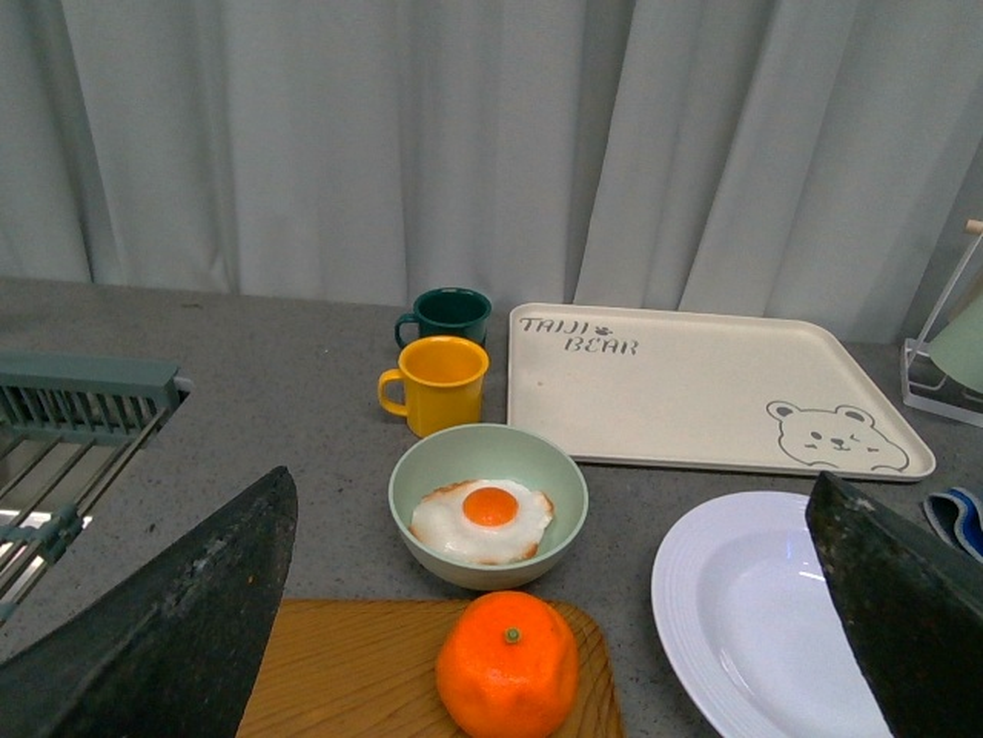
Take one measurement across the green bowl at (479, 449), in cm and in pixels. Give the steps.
Physical span ≈ 12.9 cm
Opposite edges: (390, 506), (587, 506)
Span in the image = 587 − 390 = 197 px
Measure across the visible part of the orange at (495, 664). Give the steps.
Physical span ≈ 7.1 cm
Opposite edges: (436, 664), (578, 664)
Span in the image = 578 − 436 = 142 px
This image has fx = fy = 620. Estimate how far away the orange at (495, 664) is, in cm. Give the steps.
Distance from the camera = focal length × physical span / span in the image = 620 × 7.1 / 142 = 31.0 cm
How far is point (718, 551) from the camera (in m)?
0.415
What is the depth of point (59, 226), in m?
0.722
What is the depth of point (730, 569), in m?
0.415
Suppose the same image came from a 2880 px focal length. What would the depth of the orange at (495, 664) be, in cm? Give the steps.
Distance from the camera = focal length × physical span / span in the image = 2880 × 7.1 / 142 = 144.0 cm
